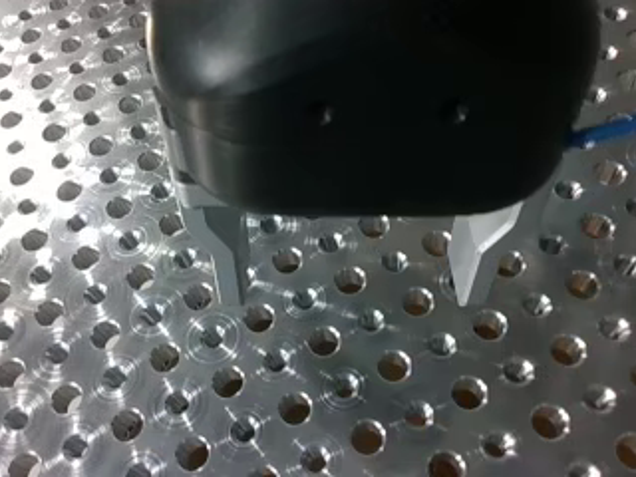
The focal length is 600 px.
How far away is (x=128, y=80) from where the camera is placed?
0.750ft

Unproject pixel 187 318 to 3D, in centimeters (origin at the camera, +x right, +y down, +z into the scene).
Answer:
(-3.8, 2.4, 17.5)

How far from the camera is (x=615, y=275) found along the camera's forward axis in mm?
169

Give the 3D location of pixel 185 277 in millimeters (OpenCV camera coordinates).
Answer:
(-40, 12, 182)

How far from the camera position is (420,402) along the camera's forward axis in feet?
0.513

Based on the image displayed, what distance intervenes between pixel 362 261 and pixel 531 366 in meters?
0.054

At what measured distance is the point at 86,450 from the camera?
0.159 meters

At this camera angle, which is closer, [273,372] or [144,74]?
[273,372]

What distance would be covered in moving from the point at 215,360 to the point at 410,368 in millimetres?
54

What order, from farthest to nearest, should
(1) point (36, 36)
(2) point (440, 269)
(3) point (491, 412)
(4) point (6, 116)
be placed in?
1. (1) point (36, 36)
2. (4) point (6, 116)
3. (2) point (440, 269)
4. (3) point (491, 412)

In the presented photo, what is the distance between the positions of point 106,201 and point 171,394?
72 mm

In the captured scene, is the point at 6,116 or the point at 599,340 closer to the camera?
the point at 599,340

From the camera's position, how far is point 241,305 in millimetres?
173

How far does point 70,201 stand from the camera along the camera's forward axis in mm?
202

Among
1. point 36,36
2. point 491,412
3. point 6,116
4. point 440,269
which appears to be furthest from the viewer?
point 36,36

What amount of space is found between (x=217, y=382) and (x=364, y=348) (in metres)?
0.042

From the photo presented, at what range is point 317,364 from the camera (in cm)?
16.4

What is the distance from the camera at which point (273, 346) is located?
16.8 centimetres

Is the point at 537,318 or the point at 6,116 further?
the point at 6,116

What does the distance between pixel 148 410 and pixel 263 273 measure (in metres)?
0.050

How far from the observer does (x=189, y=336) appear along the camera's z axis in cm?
17.2

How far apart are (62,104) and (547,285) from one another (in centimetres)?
18.0

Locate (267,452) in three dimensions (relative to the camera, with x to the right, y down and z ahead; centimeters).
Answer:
(-1.3, 5.5, 15.4)
